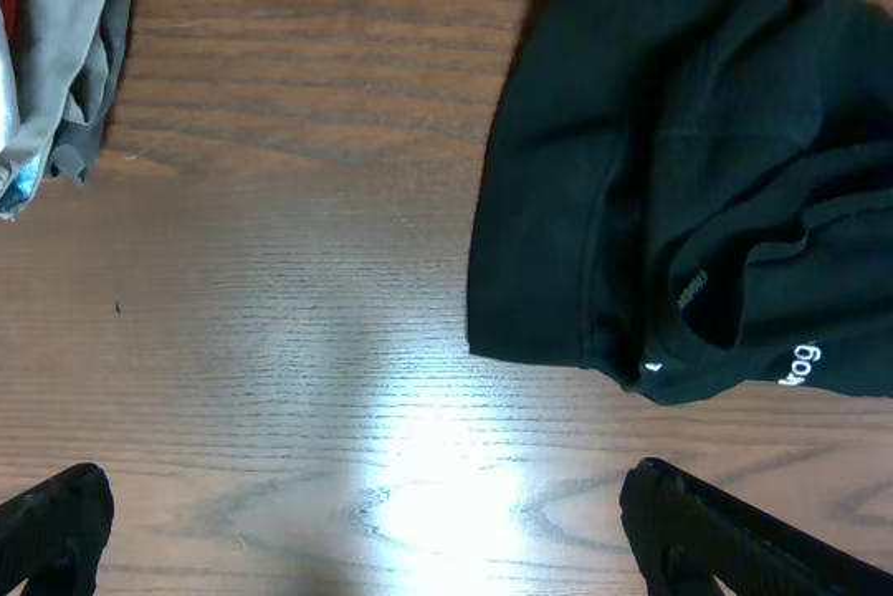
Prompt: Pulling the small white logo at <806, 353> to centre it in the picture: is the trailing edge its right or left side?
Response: Right.

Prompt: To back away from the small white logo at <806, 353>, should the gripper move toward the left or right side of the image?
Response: Left.

